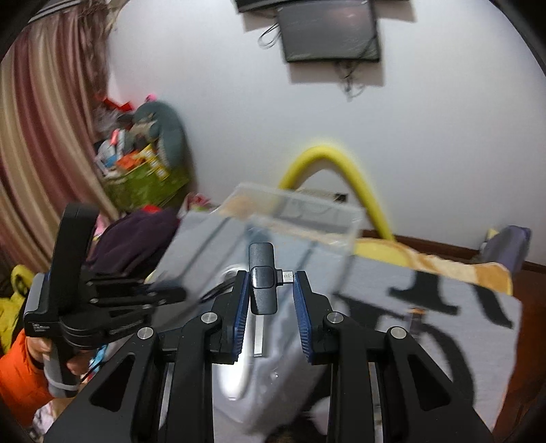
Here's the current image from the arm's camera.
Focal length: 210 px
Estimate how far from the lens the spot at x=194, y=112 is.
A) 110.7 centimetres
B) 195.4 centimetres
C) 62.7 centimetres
A)
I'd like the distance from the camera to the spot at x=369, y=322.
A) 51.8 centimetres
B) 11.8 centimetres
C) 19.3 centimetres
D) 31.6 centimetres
C)
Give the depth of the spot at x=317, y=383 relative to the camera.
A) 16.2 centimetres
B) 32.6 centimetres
A)
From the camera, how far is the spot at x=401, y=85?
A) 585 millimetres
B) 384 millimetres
A)
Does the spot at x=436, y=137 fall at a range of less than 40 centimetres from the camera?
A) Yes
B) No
B)
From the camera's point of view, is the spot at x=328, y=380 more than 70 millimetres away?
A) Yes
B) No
A)
